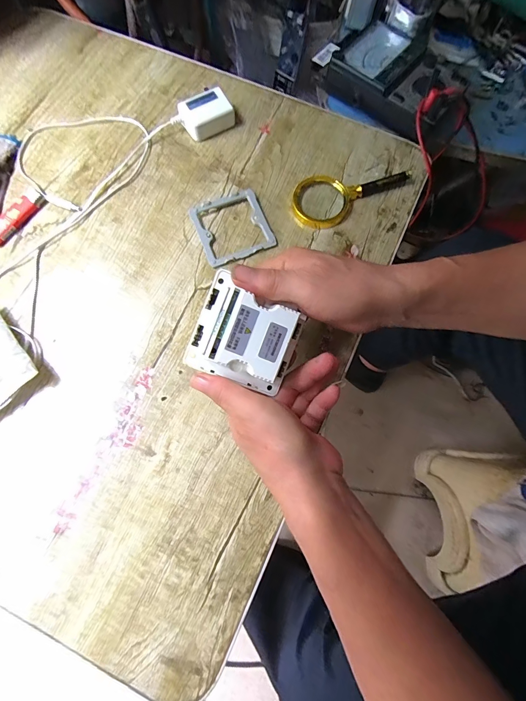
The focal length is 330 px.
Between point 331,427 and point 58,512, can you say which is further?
point 331,427

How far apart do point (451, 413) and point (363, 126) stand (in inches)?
27.20

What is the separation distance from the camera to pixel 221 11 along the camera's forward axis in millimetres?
598

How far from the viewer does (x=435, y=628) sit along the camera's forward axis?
0.746ft

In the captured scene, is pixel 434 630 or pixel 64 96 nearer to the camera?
pixel 434 630

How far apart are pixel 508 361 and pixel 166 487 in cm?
45.9

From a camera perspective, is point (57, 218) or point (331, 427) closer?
point (57, 218)

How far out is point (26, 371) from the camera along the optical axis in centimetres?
33.2

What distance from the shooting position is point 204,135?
441 mm

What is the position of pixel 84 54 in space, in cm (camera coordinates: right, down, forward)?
(-26.1, -43.3, 48.8)

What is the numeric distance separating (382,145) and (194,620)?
1.919 ft

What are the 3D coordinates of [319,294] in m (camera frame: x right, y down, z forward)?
(0.043, -0.043, 0.253)

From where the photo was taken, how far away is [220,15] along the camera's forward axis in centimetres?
60.0

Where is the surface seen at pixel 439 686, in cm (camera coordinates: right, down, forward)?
(10.8, 20.5, 20.3)

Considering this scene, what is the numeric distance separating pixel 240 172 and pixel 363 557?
43.4 centimetres

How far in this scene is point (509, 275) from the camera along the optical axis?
0.915 feet

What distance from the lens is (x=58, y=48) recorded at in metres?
0.493

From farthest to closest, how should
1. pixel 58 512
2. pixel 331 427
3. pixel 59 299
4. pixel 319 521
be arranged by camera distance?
pixel 331 427, pixel 59 299, pixel 58 512, pixel 319 521

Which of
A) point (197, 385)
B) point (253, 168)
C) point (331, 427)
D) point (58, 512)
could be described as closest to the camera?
point (197, 385)

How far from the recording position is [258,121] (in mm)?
457

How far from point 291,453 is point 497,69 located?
0.677 m

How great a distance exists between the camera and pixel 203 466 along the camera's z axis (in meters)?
0.333

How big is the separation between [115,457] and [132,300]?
170mm
